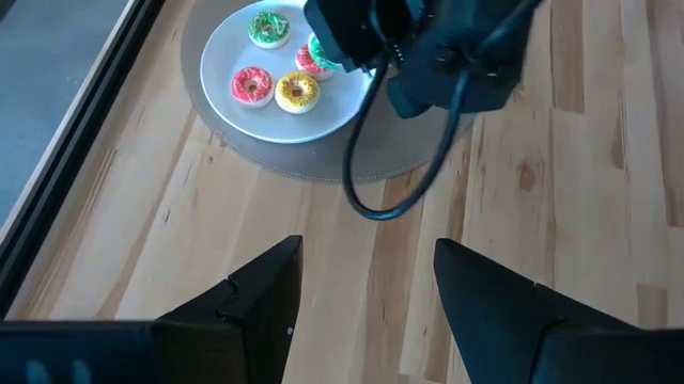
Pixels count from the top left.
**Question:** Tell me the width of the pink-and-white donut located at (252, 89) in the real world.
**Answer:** 1.9 inches

